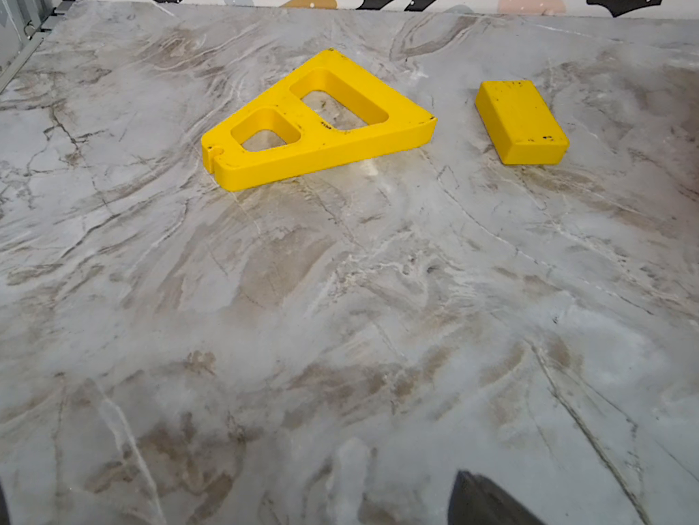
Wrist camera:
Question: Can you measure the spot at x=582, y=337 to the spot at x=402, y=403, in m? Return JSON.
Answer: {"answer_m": 0.085}

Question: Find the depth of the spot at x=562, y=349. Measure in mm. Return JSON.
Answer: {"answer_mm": 221}

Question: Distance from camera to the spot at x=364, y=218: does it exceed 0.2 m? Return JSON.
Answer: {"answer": true}

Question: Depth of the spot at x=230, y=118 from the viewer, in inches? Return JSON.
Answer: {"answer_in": 10.3}

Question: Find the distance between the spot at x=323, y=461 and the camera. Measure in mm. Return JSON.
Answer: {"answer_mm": 175}

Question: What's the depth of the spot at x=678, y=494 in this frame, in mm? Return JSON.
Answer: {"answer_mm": 194}

